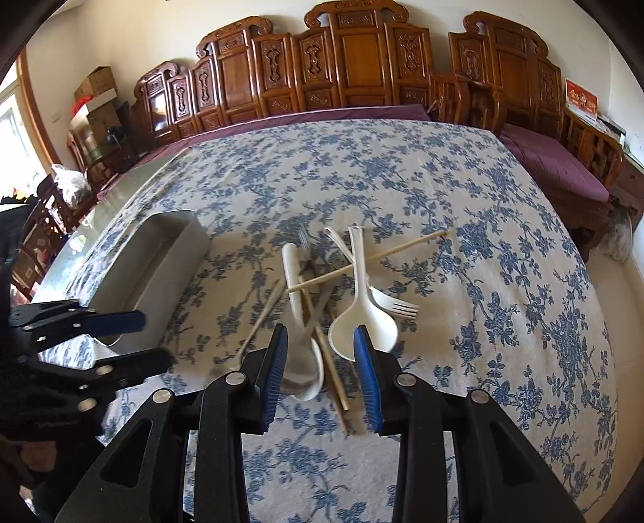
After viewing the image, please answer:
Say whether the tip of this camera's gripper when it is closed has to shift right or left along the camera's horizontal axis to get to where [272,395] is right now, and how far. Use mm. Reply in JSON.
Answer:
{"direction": "left", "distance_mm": 18}

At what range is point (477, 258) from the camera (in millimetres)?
241

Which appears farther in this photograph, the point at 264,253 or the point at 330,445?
the point at 264,253

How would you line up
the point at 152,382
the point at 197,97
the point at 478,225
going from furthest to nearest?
the point at 197,97
the point at 478,225
the point at 152,382

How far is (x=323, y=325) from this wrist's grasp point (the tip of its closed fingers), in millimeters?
97

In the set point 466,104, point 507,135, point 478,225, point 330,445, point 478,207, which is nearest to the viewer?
point 330,445

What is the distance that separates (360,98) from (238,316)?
1227mm

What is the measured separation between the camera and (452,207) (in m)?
0.299

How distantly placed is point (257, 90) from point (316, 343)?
1.424m

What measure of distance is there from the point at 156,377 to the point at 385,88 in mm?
1348

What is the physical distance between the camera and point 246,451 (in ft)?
0.518

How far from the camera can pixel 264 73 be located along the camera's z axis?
1.006 metres

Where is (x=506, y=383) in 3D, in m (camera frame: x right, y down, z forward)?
(0.162, 0.097, 0.154)

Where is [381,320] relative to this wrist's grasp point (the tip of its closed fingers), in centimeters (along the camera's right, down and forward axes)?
(5.1, 0.5, 7.5)

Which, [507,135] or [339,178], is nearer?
[339,178]

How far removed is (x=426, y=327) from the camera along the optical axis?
205mm

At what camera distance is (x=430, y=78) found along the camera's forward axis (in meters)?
0.811

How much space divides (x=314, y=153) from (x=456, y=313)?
0.396 metres

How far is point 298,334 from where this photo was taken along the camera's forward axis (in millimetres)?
215

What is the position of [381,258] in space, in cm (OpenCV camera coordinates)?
(6.6, -1.4, 26.3)

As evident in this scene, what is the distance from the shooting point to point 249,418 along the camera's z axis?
6.1 centimetres

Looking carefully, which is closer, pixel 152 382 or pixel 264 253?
pixel 152 382

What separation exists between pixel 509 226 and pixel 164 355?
1.309ft

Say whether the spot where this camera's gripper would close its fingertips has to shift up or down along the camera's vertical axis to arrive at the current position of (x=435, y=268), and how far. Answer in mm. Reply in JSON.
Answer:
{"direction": "up", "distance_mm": 40}

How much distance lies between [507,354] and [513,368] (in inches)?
0.59

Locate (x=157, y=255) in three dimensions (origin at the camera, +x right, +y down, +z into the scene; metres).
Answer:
(-0.262, -0.026, 0.336)

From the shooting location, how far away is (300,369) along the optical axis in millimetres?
184
